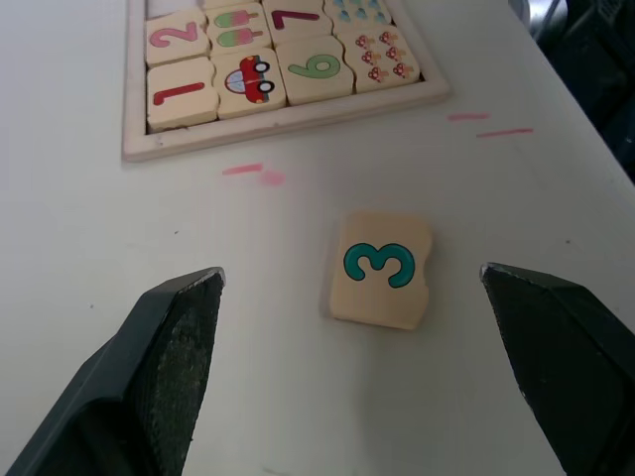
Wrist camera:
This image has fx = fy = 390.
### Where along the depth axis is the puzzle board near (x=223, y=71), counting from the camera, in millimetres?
Approx. 164 mm

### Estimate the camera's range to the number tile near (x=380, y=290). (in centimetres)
Approx. 11.7 cm

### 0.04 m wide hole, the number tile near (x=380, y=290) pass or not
Yes

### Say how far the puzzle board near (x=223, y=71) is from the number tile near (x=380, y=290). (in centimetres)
Approx. 11.4 cm

